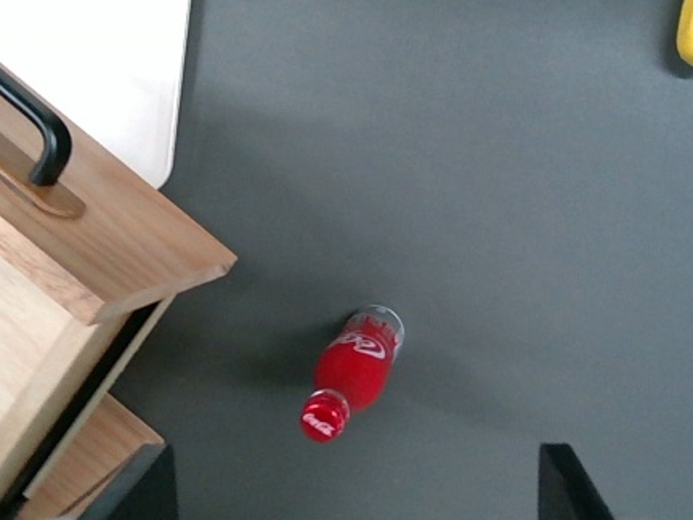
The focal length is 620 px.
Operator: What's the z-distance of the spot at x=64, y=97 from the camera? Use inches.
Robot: 23.2 in
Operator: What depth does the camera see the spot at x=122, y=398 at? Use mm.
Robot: 639 mm
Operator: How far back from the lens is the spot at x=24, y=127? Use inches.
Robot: 12.5 in
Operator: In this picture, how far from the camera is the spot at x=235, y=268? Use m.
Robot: 0.587 m
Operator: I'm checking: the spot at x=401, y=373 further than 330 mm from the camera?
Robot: Yes
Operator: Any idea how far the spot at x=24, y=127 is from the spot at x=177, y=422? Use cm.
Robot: 38.8 cm
